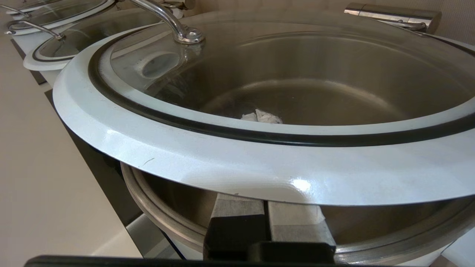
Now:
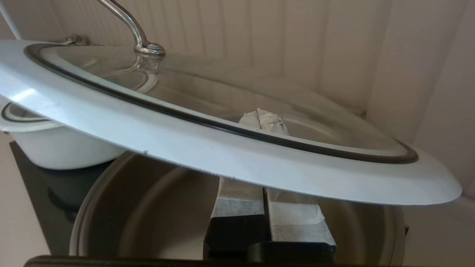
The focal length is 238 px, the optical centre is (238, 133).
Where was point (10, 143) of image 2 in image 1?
[45, 93]
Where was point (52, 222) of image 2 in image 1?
[95, 157]
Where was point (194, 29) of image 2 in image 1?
out of view
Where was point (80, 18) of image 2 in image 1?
out of view
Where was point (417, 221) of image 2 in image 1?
out of view
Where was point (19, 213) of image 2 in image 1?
[64, 151]
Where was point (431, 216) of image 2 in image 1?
out of view
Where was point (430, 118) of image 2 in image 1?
out of view
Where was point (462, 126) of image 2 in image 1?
out of view
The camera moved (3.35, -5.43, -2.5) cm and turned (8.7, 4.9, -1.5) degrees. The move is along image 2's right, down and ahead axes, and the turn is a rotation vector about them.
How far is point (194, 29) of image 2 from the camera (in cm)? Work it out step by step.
Match in image 1: out of view, so can't triangulate
Estimated depth ≈ 53.3 cm
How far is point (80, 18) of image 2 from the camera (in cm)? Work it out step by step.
Match in image 1: out of view, so can't triangulate
Estimated depth ≈ 102.3 cm
